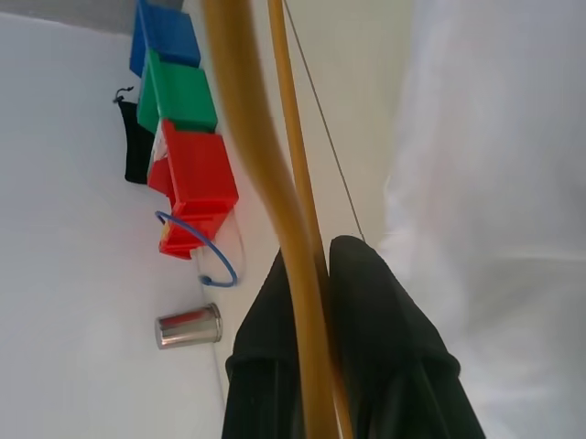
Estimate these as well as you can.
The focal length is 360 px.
point column 168, row 342 distance from lens ... 515 millimeters
point column 439, row 253 distance from lens ... 175 millimeters
point column 559, row 336 distance from lens ... 136 millimeters
point column 450, row 76 distance from lens ... 151 millimeters
point column 133, row 114 distance from lens ... 662 millimeters
point column 448, row 363 distance from lens ... 60 millimeters
direct distance point column 168, row 342–point column 448, row 363 ... 520 millimeters
point column 425, row 206 camera depth ... 174 millimeters
